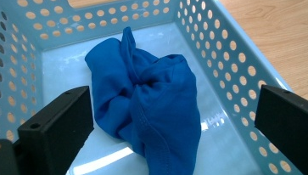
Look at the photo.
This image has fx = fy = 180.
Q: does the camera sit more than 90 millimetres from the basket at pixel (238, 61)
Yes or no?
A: Yes
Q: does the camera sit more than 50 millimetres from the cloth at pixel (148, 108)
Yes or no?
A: Yes
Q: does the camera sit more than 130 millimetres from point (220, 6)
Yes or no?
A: Yes
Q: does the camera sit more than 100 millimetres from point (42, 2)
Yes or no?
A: Yes
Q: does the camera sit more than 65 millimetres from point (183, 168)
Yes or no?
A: Yes
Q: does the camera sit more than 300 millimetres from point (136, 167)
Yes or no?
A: No
